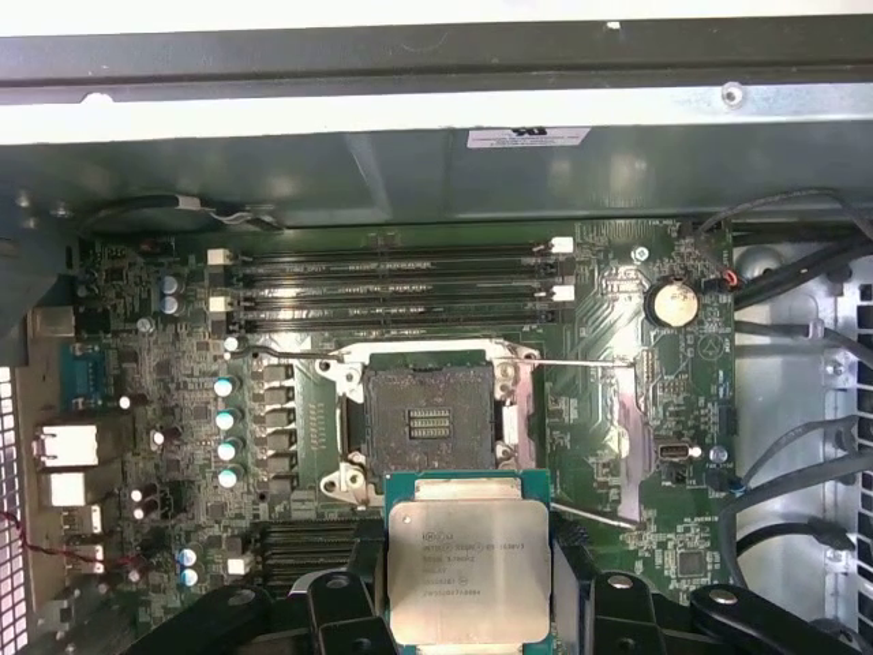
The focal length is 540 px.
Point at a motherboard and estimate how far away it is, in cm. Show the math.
Location: (287, 369)
Edge pixels: (130, 433), (733, 413)
Apparent size = sqrt((733 - 130)**2 + (433 - 413)**2) = 603 px
Actual size ~ 28.1 cm
Distance = focal length * actual size / apparent size = 540 * 28.1 / 603 = 25.2 cm
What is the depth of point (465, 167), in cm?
16.4
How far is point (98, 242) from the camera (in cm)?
24.8
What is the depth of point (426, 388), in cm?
24.8
